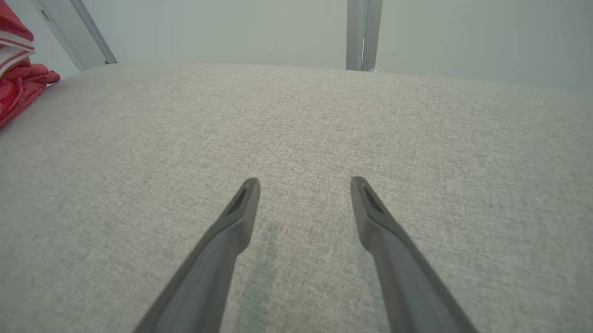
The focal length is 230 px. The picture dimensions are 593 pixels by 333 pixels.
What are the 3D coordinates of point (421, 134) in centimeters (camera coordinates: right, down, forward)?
(9.0, -2.2, 16.3)

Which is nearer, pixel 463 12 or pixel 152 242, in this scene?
pixel 152 242

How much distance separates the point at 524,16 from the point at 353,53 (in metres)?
0.301

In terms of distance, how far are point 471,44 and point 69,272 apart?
623mm

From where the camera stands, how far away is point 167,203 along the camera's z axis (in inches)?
5.87

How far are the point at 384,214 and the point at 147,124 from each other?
0.788ft

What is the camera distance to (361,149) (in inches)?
6.25

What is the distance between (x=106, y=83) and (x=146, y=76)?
6.8 cm

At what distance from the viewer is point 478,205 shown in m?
0.119

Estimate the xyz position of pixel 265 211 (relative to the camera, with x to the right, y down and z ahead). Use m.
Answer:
(-0.017, 0.027, 0.132)

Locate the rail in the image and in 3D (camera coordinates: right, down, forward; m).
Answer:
(92, 29), at (-0.700, -0.468, 0.748)

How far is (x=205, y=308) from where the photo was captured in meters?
0.060

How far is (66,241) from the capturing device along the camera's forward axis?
0.137 m

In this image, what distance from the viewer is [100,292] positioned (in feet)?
0.366

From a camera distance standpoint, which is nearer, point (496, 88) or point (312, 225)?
point (312, 225)

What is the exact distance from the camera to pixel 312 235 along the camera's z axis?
0.392ft

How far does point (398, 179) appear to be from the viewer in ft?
0.448

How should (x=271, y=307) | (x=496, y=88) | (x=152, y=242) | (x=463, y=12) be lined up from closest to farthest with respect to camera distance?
(x=271, y=307) < (x=152, y=242) < (x=496, y=88) < (x=463, y=12)
